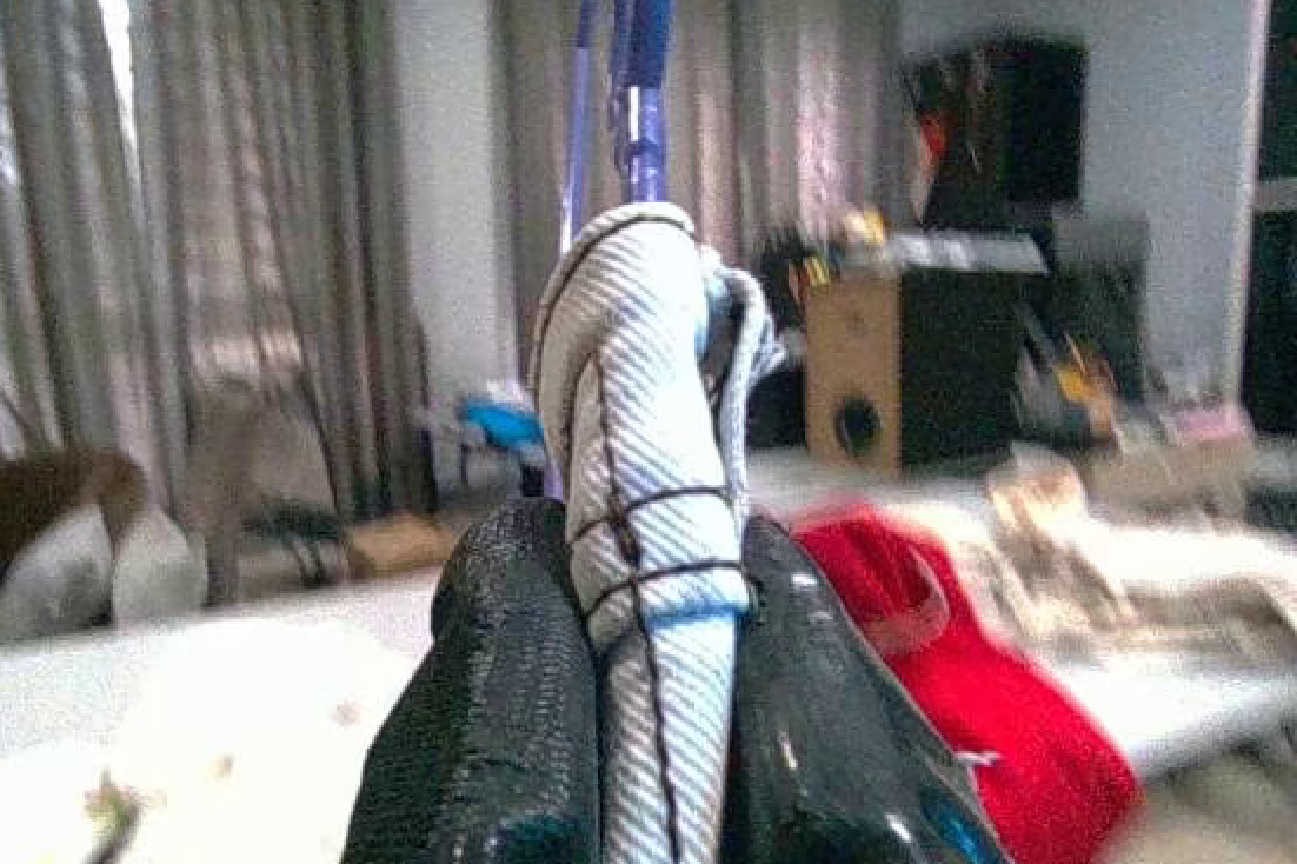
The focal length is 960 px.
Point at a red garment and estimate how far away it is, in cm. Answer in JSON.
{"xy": [1058, 785], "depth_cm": 55.5}
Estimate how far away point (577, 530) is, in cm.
7.4
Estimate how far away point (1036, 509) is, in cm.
86.2
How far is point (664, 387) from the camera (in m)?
0.076
